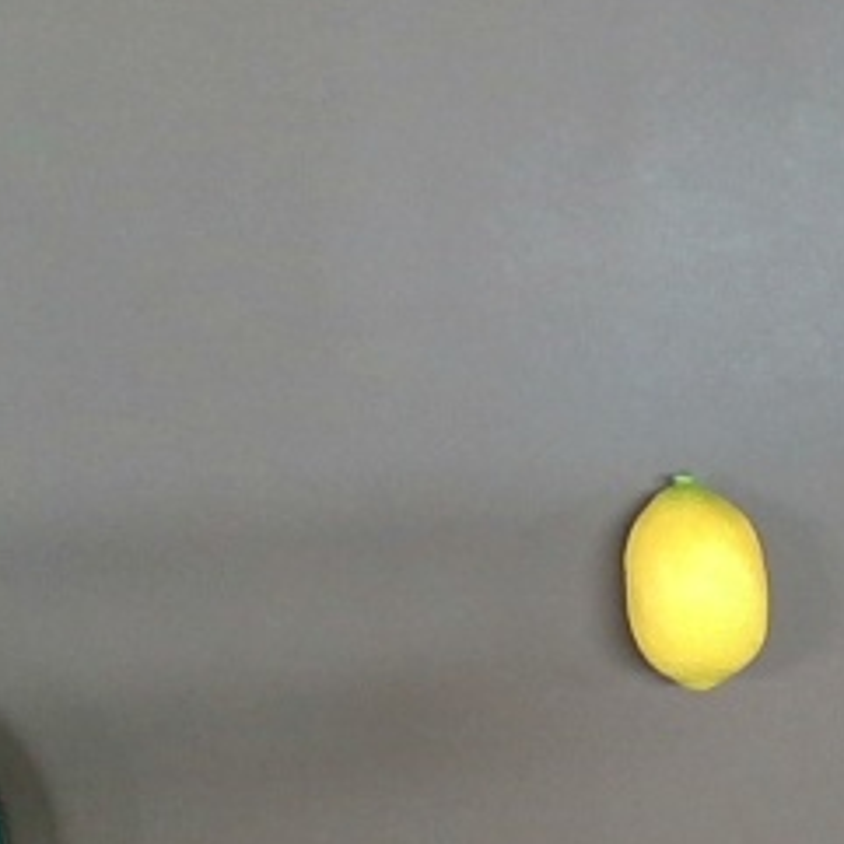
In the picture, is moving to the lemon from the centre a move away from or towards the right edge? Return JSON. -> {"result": "towards"}
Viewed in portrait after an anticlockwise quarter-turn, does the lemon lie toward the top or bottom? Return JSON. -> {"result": "top"}
